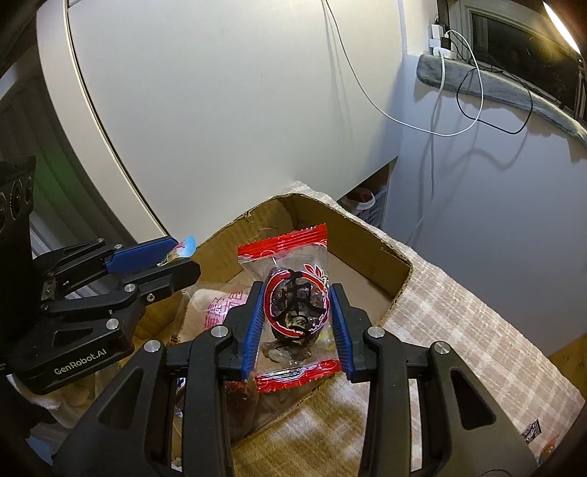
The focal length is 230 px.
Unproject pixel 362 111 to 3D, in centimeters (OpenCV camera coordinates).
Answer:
(14.4, -25.5, 41.6)

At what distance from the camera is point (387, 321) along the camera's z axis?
7.75 inches

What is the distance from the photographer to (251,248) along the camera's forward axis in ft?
0.403

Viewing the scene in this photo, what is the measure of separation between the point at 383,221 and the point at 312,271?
814 mm

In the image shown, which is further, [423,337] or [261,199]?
[261,199]

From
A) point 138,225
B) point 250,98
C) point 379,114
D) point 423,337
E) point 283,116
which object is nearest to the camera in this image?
point 423,337

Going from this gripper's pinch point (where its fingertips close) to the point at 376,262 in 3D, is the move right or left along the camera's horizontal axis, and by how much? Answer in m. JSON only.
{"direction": "right", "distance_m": 0.077}

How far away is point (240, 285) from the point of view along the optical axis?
0.819 ft

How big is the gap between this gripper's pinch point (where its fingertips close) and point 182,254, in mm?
75

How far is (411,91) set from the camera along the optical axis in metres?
0.449

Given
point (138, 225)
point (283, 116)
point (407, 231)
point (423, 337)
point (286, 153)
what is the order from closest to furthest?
1. point (423, 337)
2. point (138, 225)
3. point (283, 116)
4. point (286, 153)
5. point (407, 231)

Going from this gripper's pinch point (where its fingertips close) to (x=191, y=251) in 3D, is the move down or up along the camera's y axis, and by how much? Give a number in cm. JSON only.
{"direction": "up", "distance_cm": 2.3}

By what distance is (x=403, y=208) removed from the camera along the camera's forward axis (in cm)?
73.3

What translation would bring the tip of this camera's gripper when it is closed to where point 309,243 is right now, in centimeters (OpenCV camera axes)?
(0.7, -3.0, 0.1)

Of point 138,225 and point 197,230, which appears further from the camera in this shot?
point 197,230

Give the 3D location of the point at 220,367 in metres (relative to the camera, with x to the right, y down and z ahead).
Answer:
(-0.025, 0.045, 0.063)

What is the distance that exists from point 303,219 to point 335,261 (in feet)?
0.214

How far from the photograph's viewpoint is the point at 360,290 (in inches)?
8.77

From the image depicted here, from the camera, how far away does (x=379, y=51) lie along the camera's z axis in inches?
13.53

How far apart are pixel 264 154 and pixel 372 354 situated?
31.5 centimetres

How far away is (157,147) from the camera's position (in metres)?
0.218

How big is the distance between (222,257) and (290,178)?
20.7 centimetres

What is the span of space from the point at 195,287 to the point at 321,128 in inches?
12.95

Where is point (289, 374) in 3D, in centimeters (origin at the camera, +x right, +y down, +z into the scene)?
(-0.3, 6.8, 9.2)

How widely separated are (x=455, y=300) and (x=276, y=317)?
20.9cm

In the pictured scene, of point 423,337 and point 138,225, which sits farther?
point 138,225

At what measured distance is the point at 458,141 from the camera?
430mm
